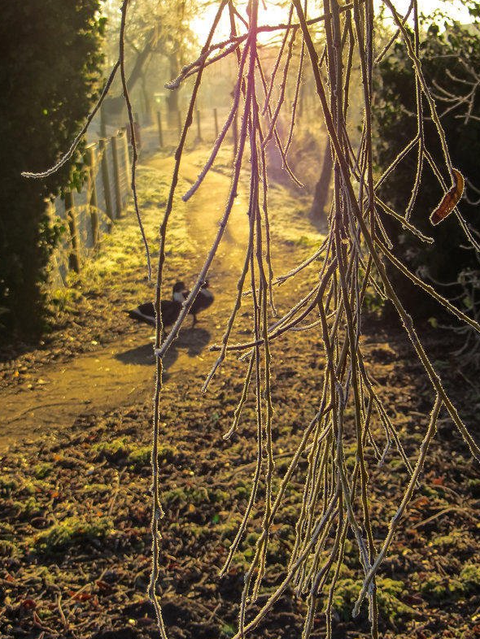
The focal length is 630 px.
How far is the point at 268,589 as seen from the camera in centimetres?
305

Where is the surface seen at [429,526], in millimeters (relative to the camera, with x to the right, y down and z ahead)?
(1095, 1198, 3632)

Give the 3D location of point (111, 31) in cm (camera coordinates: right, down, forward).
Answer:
(-868, -1942, 4220)

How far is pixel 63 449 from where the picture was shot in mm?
4290

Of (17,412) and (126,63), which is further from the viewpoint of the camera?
(126,63)

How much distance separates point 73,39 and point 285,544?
5.19 meters

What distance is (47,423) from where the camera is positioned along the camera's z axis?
4641 millimetres

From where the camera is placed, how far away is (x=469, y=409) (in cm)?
486

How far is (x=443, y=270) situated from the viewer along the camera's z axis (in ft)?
19.3

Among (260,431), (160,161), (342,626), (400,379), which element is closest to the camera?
(260,431)

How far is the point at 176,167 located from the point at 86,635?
8.69 feet

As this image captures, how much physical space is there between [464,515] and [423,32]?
4.64 m

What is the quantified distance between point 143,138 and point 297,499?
2801cm

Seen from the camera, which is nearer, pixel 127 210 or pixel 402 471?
pixel 402 471

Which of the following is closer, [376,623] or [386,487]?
[376,623]

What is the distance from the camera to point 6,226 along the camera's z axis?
5920 mm

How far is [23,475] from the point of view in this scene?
3936 millimetres

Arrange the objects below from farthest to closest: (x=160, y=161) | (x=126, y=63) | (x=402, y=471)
(x=126, y=63) → (x=160, y=161) → (x=402, y=471)

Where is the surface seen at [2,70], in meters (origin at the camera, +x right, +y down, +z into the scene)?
(-2.12, -2.23, 5.59)

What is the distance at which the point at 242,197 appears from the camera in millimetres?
14805

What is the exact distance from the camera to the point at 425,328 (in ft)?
20.4

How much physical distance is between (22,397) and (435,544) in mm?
3294

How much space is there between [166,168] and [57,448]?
649 inches
